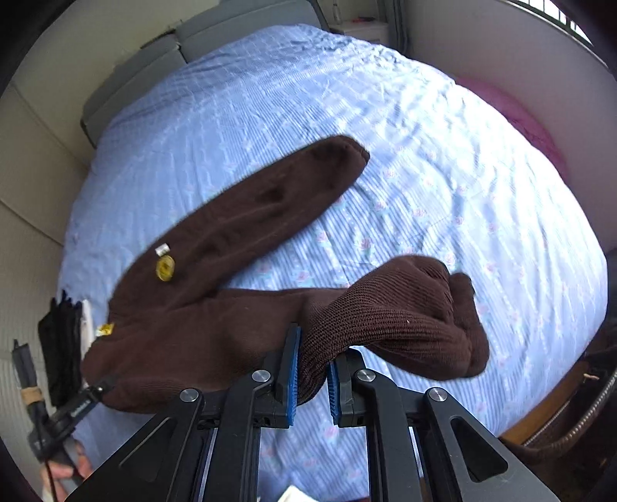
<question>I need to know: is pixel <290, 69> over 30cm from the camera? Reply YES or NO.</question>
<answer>YES</answer>
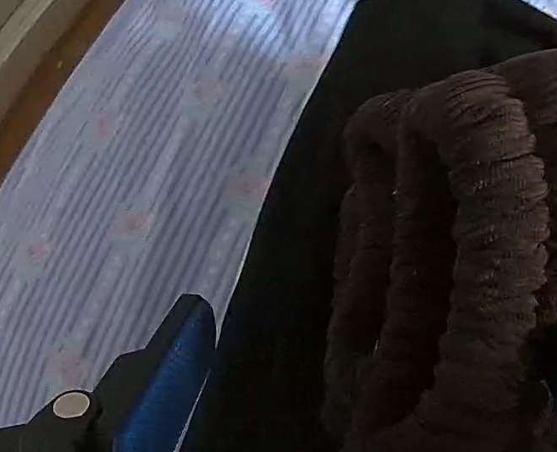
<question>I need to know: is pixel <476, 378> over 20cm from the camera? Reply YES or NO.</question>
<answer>NO</answer>
